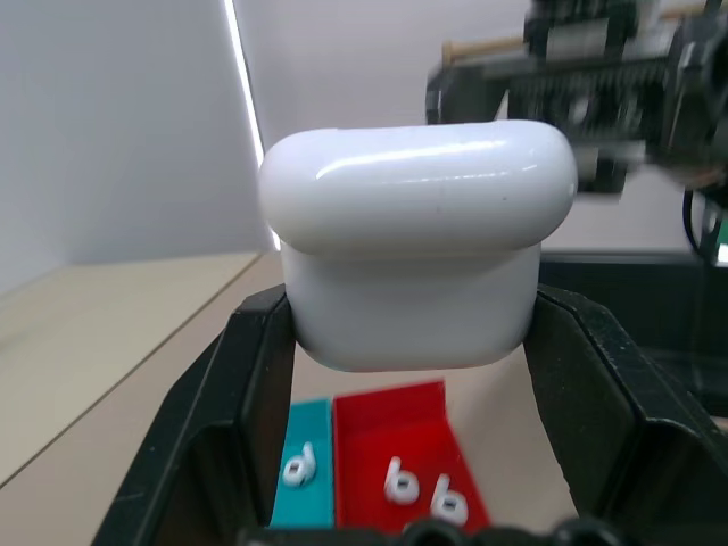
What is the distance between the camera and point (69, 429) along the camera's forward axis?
1.132ft

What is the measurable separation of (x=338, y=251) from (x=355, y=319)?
17 mm

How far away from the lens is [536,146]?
0.07 m

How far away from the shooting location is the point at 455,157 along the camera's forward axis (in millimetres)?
69

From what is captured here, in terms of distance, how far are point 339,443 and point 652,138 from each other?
0.23m

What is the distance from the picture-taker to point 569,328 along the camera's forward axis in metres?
0.07

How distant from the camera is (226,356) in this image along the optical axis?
0.07 metres

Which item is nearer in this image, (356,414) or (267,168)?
(267,168)

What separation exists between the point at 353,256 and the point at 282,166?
19 mm

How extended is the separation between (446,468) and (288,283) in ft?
0.68

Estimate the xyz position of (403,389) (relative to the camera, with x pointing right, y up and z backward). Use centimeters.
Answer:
(2.5, -7.2, -28.8)

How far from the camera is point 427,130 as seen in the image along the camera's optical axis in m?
0.07

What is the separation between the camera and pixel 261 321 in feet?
0.25

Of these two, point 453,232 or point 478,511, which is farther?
point 478,511

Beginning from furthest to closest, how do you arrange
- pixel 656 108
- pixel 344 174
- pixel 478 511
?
pixel 478 511 > pixel 656 108 > pixel 344 174

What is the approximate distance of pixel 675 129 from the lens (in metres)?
0.13

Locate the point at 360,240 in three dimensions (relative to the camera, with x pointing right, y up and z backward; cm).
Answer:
(-0.1, 0.6, -7.2)

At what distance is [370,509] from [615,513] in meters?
0.19

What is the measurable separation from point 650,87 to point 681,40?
0.044ft

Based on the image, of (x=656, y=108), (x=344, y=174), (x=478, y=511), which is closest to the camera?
(x=344, y=174)

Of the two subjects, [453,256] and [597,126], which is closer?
[453,256]

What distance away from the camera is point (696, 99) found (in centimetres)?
12.2

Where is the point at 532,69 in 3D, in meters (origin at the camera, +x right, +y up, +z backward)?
(0.055, 0.067, -0.143)
